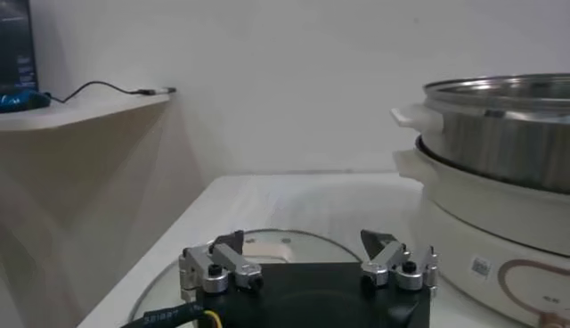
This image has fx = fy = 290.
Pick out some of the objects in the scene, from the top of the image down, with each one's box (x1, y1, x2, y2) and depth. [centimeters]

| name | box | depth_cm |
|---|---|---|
| stainless steel steamer pot | [391, 74, 570, 193] | 23.7 |
| white electric cooker | [395, 149, 570, 327] | 26.3 |
| glass lid | [129, 229, 361, 321] | 32.4 |

